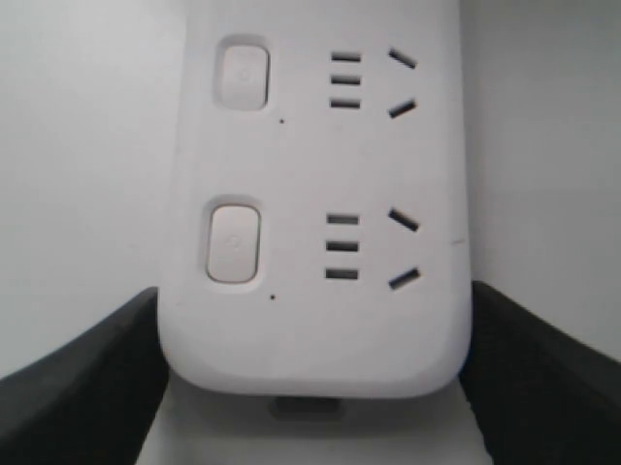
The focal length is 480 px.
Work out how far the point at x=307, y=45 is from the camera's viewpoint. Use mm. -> 117
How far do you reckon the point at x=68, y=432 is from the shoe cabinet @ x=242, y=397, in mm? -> No shoe cabinet visible.
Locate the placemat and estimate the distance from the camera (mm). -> No placemat in this image.
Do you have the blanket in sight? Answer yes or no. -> No.
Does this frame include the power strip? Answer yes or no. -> Yes.
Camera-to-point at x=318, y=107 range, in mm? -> 113
